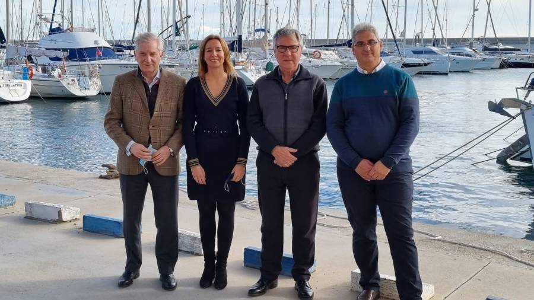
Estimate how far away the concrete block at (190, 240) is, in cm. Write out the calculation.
Edge pixels: (178, 229), (202, 255)
True span ~ 27.3 cm
Span in pixels = sqrt((202 - 178)**2 + (255 - 229)**2) = 35 px
Focal length ~ 640 px
Depth = focal length * true span / span in pixels = 640 * 27.3 / 35 = 499.2 cm
